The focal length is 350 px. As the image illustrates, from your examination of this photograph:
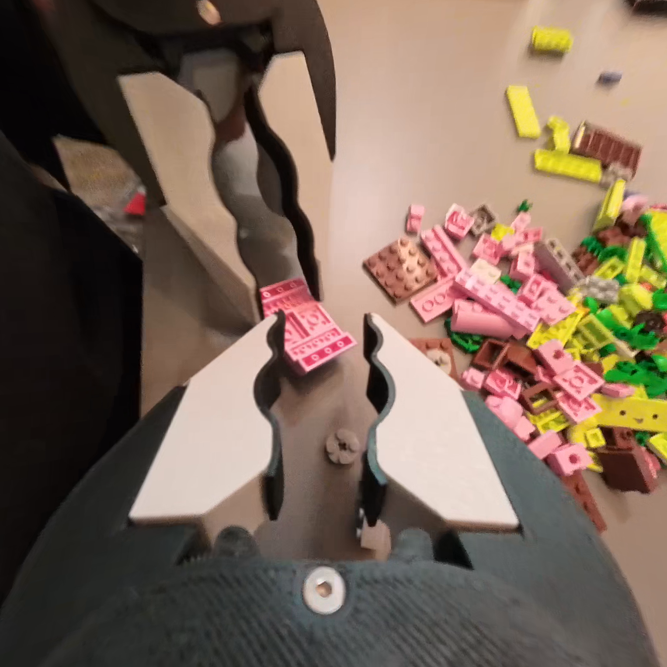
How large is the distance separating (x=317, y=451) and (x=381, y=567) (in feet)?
0.39

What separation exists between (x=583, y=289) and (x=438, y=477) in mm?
193

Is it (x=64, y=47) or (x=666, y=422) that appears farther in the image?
(x=666, y=422)

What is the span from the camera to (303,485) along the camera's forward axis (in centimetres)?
16.0

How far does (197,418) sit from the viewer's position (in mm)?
82

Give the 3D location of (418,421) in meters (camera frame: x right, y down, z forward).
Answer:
(0.020, 0.021, 0.083)

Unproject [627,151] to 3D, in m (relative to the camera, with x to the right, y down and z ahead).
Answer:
(0.216, -0.133, 0.270)

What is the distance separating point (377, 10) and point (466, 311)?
0.29m

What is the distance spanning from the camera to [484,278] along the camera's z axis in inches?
8.28

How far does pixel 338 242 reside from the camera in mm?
215

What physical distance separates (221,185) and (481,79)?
0.23 meters

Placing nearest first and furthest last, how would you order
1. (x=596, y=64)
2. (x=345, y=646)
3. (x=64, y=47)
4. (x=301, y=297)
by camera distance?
(x=345, y=646) < (x=64, y=47) < (x=301, y=297) < (x=596, y=64)

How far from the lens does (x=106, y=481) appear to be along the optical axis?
0.07m

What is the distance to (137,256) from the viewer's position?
213mm

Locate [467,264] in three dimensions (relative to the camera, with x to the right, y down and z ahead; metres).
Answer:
(0.082, -0.042, 0.220)

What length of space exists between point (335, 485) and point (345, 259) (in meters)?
0.12

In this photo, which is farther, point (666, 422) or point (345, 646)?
point (666, 422)

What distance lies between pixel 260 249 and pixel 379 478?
165 millimetres

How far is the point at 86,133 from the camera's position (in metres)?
0.23

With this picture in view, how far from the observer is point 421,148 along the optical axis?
0.25 meters

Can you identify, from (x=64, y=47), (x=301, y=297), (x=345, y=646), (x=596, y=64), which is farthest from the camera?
(x=596, y=64)

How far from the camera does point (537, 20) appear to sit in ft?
1.09
